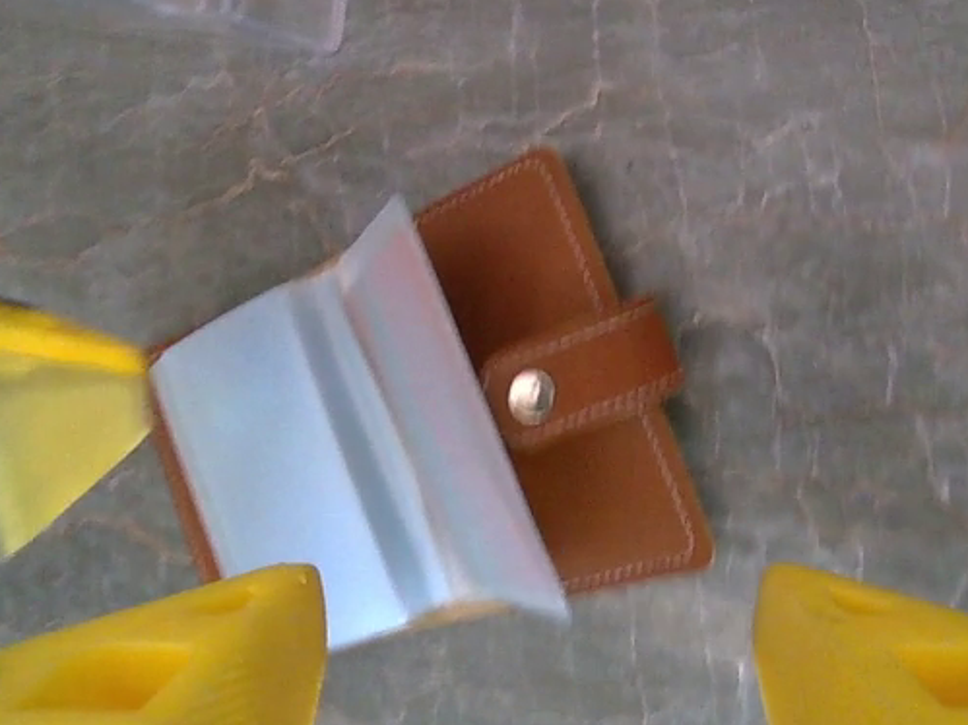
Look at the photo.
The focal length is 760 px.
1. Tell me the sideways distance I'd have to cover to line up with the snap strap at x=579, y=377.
0.008 m to the right.
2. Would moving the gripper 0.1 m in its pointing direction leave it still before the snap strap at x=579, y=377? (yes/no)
No.
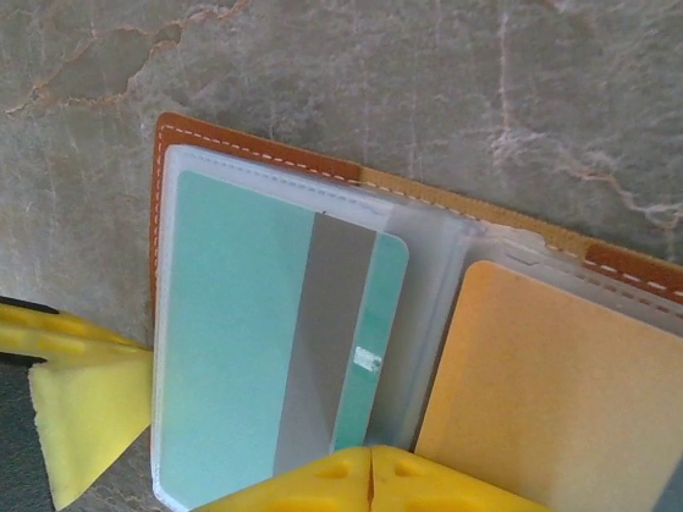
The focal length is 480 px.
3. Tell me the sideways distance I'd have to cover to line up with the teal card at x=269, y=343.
0.021 m to the left.
